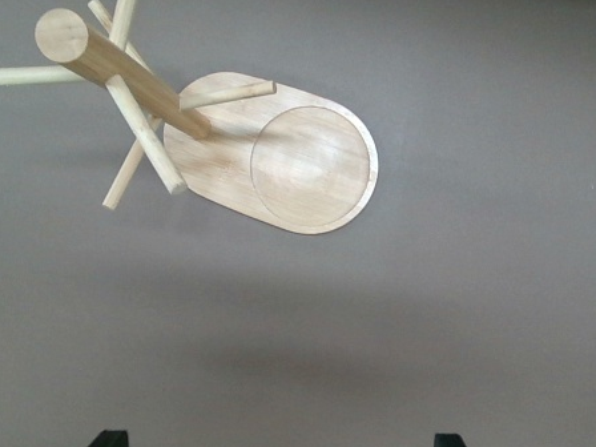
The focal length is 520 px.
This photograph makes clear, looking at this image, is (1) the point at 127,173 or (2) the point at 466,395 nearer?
(1) the point at 127,173

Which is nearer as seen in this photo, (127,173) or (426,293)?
(127,173)

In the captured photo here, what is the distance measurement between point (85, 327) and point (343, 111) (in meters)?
0.346

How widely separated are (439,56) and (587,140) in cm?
17.2

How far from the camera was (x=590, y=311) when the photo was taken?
521 millimetres

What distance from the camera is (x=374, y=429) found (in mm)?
533

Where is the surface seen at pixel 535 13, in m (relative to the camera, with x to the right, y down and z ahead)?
(0.236, -0.208, 0.510)

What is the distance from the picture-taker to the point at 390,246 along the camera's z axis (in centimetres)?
52.5

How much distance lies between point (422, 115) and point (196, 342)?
0.328 metres

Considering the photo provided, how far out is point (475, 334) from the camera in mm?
526

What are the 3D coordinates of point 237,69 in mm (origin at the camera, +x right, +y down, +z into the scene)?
(-60, -153, 523)

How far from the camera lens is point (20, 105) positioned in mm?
532

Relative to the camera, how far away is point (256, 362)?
53.4cm

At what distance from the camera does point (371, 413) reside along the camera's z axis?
533mm

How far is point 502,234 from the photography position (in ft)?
1.708

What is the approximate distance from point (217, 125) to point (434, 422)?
0.381 metres

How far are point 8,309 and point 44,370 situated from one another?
2.91 inches

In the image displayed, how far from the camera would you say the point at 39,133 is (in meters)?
0.532

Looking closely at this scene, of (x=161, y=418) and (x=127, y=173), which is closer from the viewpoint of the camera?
(x=127, y=173)

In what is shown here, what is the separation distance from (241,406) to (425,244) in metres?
0.256

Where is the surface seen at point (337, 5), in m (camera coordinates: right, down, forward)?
(0.039, -0.214, 0.517)
